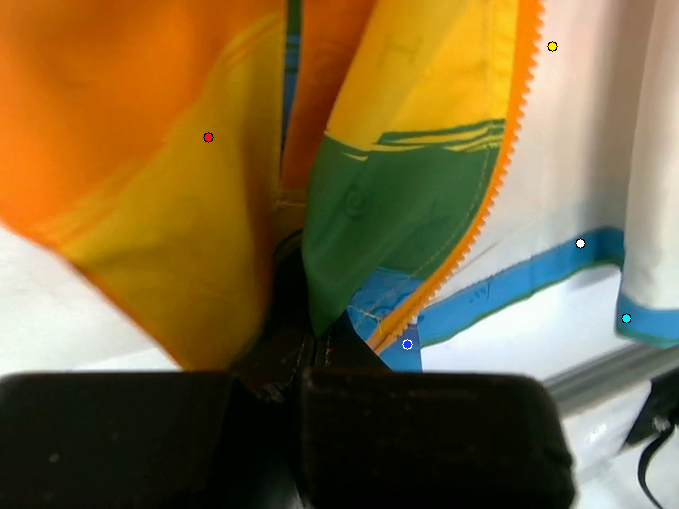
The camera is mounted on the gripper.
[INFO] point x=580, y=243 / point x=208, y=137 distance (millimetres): 169
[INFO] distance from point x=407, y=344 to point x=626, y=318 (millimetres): 104
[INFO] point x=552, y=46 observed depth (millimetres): 131
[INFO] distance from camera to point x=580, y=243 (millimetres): 189
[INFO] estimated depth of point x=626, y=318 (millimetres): 185
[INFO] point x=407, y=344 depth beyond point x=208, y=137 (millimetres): 68
